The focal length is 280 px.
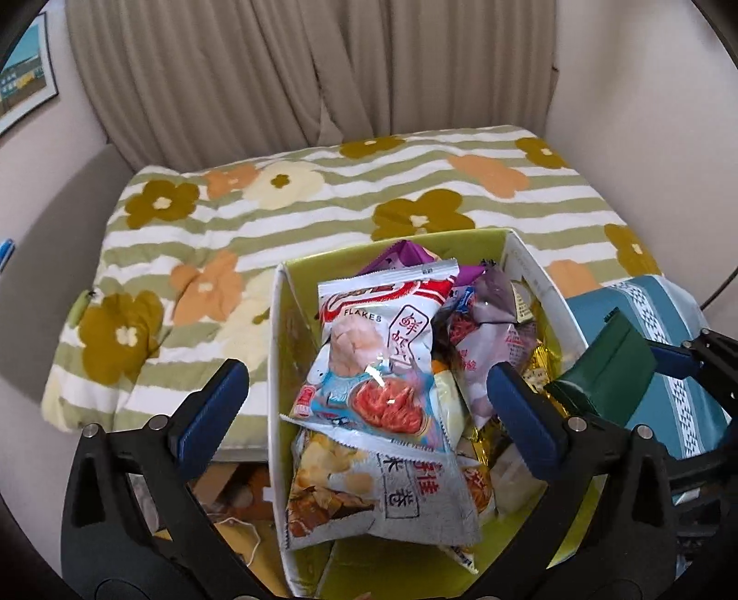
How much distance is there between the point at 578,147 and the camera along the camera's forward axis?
3.091 feet

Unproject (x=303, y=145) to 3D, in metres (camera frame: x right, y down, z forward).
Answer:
(-0.300, -0.630, 1.172)

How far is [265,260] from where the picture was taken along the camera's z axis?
70.6cm

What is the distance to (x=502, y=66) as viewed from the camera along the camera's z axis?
959 mm

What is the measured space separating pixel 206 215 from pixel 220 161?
1.628ft

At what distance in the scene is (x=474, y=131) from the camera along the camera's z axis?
1100mm

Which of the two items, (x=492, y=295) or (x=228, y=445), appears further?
(x=228, y=445)

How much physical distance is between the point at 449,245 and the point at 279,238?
0.575 metres

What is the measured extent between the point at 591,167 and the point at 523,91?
0.500 metres

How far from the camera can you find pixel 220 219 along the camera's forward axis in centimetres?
82.5

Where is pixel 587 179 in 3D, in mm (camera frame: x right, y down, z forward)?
(1000, -473, 956)

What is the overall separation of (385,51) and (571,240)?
3.354 ft

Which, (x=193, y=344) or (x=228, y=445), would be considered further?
(x=193, y=344)

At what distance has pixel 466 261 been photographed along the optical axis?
0.303 meters

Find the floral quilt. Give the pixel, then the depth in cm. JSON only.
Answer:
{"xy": [276, 207], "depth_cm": 83.2}

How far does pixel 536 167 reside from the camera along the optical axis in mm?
897

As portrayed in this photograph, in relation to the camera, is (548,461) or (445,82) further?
(445,82)

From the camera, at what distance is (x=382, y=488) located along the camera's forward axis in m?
0.127
